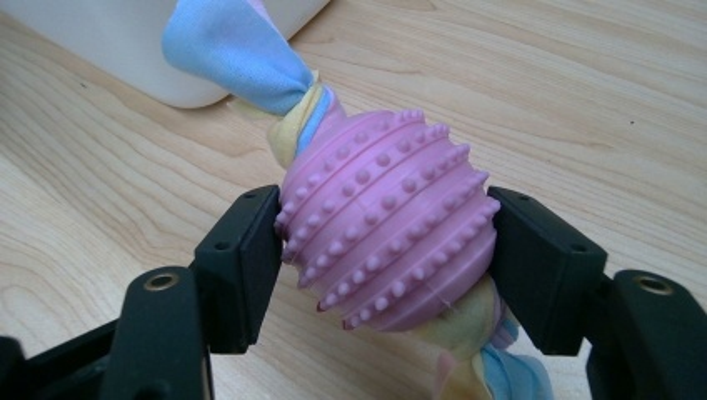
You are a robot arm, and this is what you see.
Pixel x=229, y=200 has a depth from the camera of 18.8 cm.
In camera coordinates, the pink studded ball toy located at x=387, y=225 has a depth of 7.4 cm.
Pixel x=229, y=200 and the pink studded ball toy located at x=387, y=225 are 13.5 cm apart.
